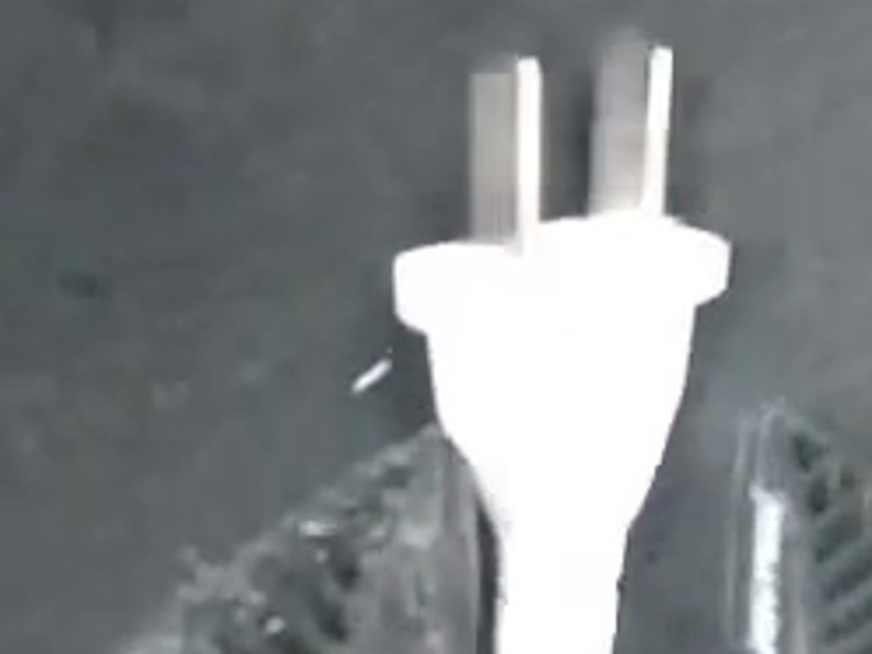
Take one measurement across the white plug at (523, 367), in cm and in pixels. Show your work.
Actual size ≈ 1.9 cm
Edge pixels: (425, 338), (673, 412)
Size in the image = sqrt((673 - 425)^2 + (412 - 338)^2) = 259 px
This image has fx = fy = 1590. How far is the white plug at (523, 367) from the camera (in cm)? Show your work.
Depth = focal length * actual size / size in the image = 1590 * 1.9 / 259 = 11.7 cm
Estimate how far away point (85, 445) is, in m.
0.125
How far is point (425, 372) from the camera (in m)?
0.126
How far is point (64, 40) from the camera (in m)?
0.119
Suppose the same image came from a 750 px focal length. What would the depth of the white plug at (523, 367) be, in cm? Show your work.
Depth = focal length * actual size / size in the image = 750 * 1.9 / 259 = 5.5 cm
